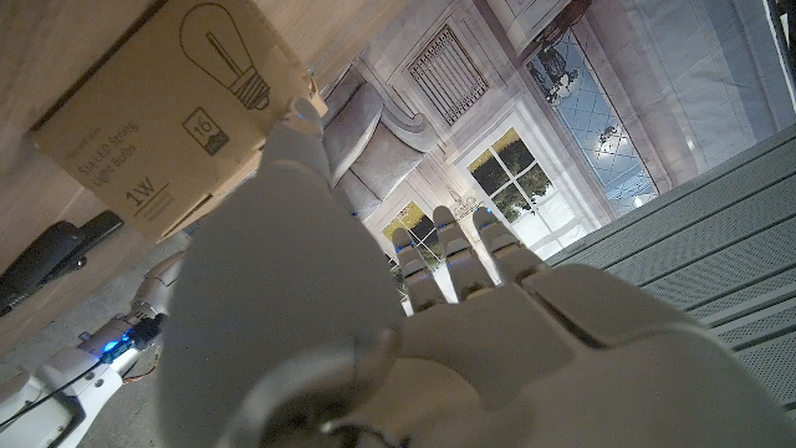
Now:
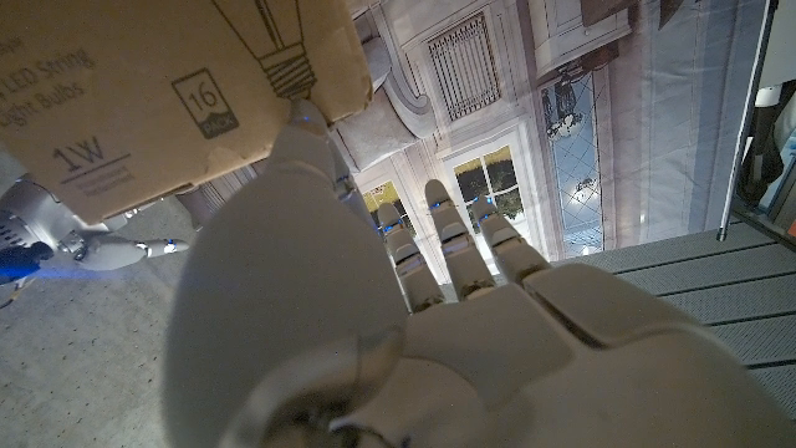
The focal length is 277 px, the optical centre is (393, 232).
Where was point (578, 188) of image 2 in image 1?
[602, 140]
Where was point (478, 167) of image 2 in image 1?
[490, 158]
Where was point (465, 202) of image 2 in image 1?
[489, 195]
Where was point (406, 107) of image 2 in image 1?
[406, 130]
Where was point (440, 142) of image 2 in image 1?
[447, 148]
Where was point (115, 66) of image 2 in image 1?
[149, 125]
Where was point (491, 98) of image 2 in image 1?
[480, 91]
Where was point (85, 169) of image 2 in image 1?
[145, 202]
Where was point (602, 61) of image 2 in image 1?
[577, 14]
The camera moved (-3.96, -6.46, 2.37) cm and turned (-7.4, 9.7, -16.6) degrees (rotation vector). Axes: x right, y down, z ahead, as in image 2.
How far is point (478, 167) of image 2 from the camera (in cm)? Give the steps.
Match in image 1: (490, 158)
Lens distortion: small
With the camera's turn undone = (490, 158) rotated by (7.4, -9.7, 16.6) degrees = (465, 148)
Disparity in y = 148 - 167 = -19 px
Pixels from centre = 148 - 232 = -84 px
Depth = (focal length × move down - pixels from centre × move ahead) / disparity = (277 × (-6.46) - (-84) × 2.37) / (-19) = (-1789.42 - (-199.08)) / (-19) = -1590.34 / (-19) = 83.7 cm
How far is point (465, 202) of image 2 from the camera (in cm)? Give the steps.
Match in image 1: (489, 195)
Lens distortion: small
With the camera's turn undone = (489, 195) rotated by (7.4, -9.7, 16.6) degrees = (452, 183)
Disparity in y = 183 - 202 = -19 px
Pixels from centre = 183 - 232 = -49 px
Depth = (focal length × move down - pixels from centre × move ahead) / disparity = (277 × (-6.46) - (-49) × 2.37) / (-19) = (-1789.42 - (-116.13)) / (-19) = -1673.29 / (-19) = 88.1 cm
